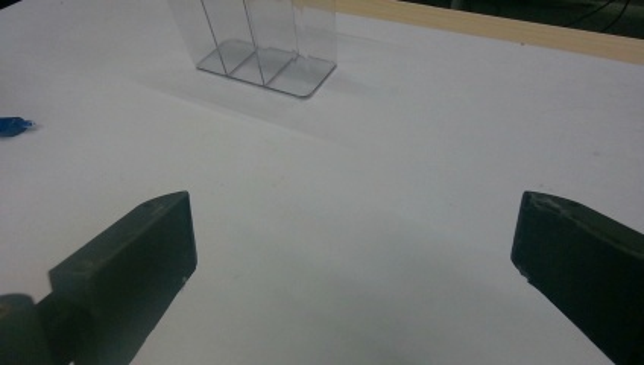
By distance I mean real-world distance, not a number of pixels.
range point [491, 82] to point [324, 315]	9.0 inches
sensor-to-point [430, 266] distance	6.9 inches
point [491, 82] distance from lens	10.6 inches
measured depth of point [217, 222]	8.0 inches
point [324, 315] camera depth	6.5 inches
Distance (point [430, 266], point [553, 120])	6.1 inches
